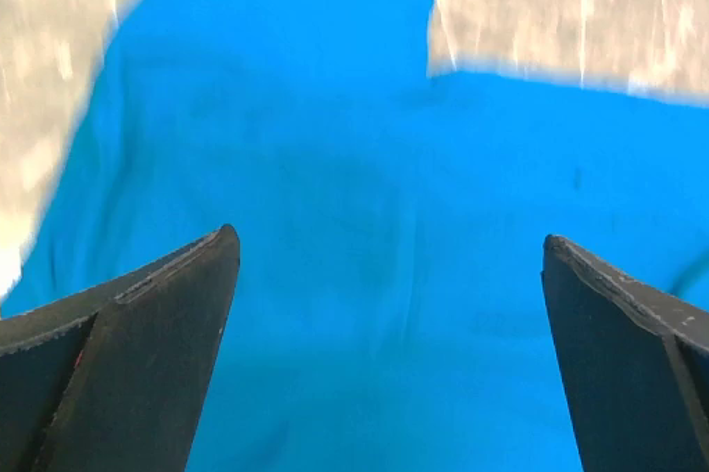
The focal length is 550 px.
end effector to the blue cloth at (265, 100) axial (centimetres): 17.0
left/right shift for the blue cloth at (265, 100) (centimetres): left: 8.6
